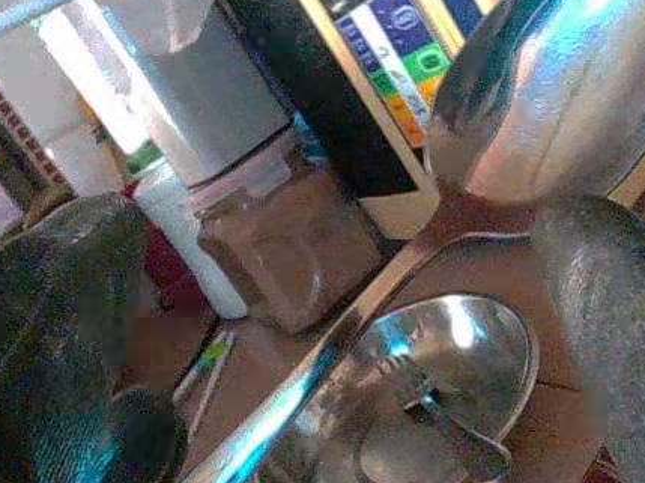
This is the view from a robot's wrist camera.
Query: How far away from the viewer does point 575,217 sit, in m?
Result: 0.091
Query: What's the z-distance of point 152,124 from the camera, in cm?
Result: 51.8
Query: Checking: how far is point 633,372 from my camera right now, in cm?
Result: 7.5
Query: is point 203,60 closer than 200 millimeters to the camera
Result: No
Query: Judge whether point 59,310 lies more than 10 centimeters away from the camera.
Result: No
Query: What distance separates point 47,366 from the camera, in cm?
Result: 6.6
